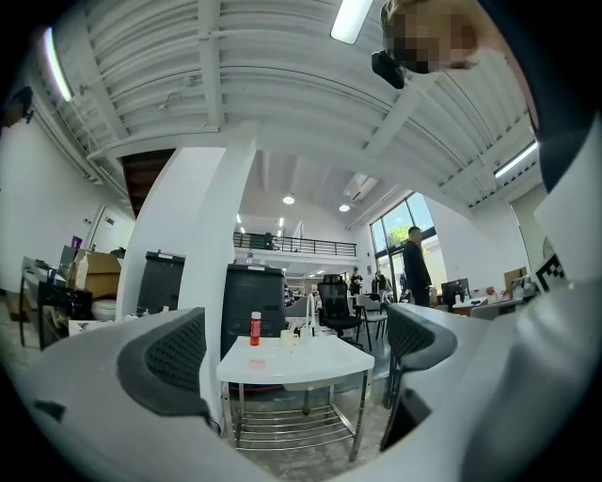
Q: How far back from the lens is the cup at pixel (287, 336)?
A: Roughly 2.6 feet.
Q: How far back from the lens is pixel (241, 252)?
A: Roughly 19.7 feet.
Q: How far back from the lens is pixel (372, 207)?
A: Roughly 19.7 feet.
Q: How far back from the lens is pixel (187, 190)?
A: Roughly 5.0 feet.
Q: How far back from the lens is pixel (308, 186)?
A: Roughly 21.3 feet.
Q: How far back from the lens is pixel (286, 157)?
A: Roughly 17.1 feet.
